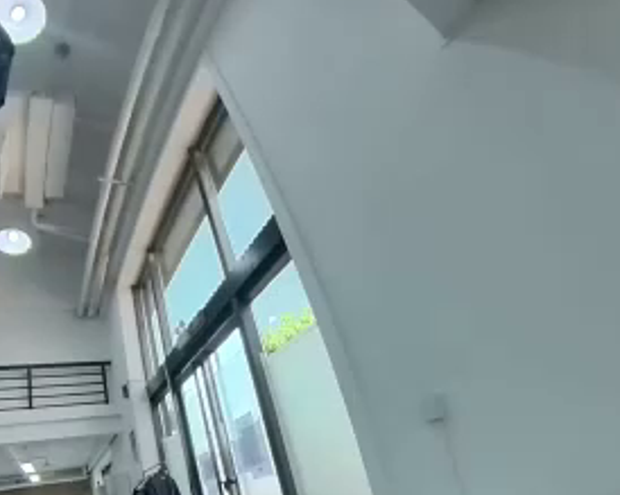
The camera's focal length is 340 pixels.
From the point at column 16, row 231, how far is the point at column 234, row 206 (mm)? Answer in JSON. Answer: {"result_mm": 3242}
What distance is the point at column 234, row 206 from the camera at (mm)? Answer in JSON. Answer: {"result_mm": 3080}
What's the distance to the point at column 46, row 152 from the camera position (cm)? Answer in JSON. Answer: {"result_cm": 341.3}
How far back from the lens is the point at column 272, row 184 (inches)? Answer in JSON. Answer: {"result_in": 80.4}
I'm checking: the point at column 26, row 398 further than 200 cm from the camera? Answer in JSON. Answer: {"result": true}
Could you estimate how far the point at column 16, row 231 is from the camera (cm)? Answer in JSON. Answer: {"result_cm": 371.1}
